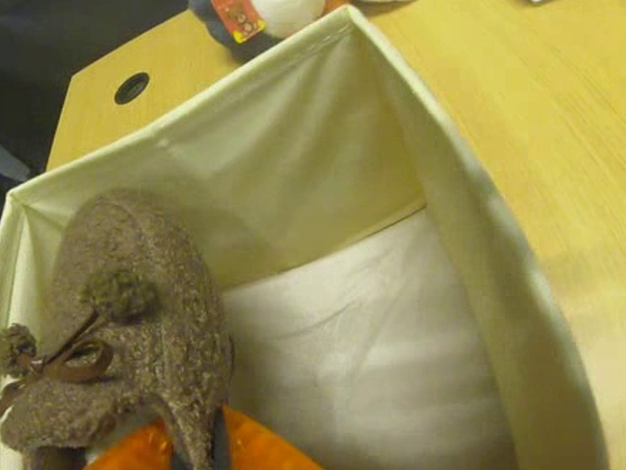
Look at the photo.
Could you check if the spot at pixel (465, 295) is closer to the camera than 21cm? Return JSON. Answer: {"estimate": false}
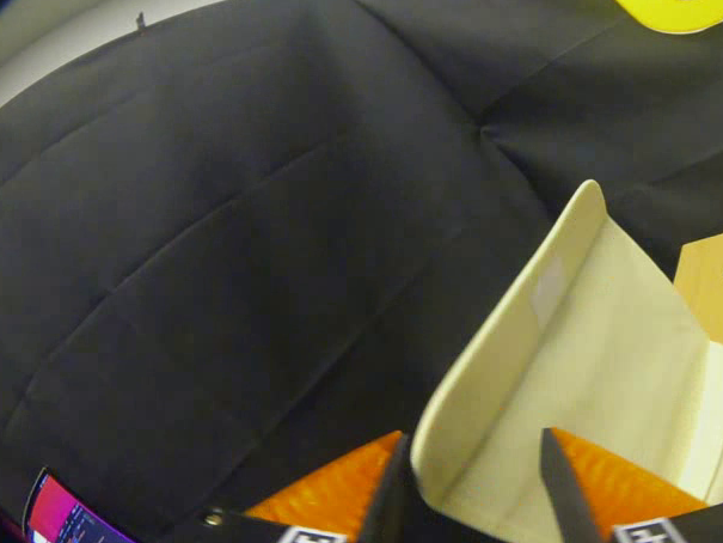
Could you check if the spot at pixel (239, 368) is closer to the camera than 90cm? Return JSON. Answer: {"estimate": true}
